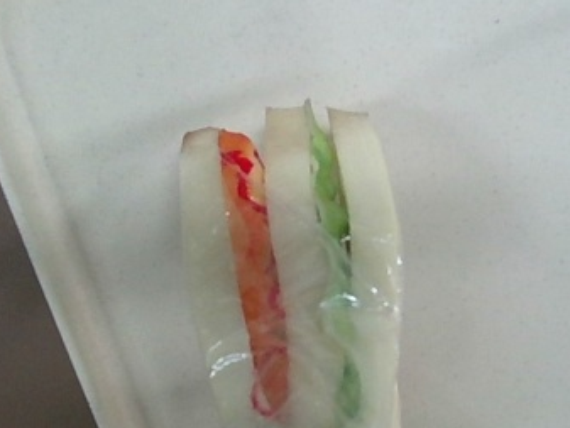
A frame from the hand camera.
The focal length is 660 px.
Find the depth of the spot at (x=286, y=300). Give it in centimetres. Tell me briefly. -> Somewhere near 15 centimetres.
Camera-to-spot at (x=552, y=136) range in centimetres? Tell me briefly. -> Maybe 20 centimetres.
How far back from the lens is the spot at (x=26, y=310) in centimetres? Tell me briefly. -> 24 centimetres.
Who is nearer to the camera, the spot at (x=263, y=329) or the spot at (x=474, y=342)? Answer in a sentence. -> The spot at (x=263, y=329) is closer.
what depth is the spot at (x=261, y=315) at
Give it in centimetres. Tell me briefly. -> Depth: 15 centimetres.
